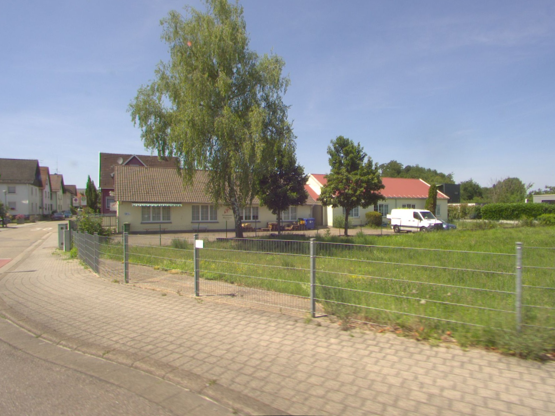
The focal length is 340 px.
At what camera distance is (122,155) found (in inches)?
2157

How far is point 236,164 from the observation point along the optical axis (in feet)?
54.0

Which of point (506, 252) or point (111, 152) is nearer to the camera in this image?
point (506, 252)

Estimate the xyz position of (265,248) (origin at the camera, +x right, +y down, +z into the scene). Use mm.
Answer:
(-587, 2011, 17712)

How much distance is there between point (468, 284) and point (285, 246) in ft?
35.6

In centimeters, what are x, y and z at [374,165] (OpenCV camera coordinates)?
(840, -355, 2926)

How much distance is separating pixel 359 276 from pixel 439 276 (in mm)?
2654

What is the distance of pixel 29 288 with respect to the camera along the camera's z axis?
296 inches

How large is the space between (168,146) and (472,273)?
1681 cm

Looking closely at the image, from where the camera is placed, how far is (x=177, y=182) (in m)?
35.6

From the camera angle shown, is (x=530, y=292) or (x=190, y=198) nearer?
(x=530, y=292)

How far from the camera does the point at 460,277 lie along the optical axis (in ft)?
34.1

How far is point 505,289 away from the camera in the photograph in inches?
348

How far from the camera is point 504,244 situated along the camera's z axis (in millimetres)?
19946

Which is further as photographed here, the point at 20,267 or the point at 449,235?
the point at 449,235

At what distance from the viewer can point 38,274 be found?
9.66 m

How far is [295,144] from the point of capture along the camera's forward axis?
1774cm

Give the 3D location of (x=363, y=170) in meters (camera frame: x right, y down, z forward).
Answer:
(6.81, -2.83, 26.84)

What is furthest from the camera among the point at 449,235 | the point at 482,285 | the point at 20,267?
the point at 449,235

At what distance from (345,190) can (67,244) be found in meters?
18.7

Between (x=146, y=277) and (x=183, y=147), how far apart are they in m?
10.1

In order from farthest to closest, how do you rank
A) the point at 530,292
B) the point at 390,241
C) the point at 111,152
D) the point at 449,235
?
1. the point at 111,152
2. the point at 449,235
3. the point at 390,241
4. the point at 530,292

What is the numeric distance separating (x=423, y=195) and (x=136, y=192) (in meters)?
38.0
